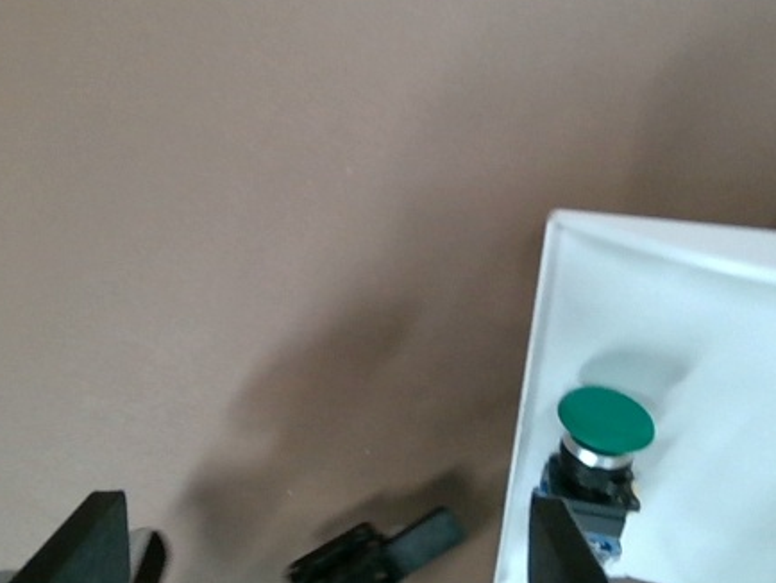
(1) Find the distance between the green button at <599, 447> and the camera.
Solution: Looks like 27.1cm.
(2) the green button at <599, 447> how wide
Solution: It's about 3.7cm across.
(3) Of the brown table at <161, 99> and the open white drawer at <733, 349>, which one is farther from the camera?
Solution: The brown table, by depth.
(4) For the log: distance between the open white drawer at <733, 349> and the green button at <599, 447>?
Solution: Approximately 6.4cm.
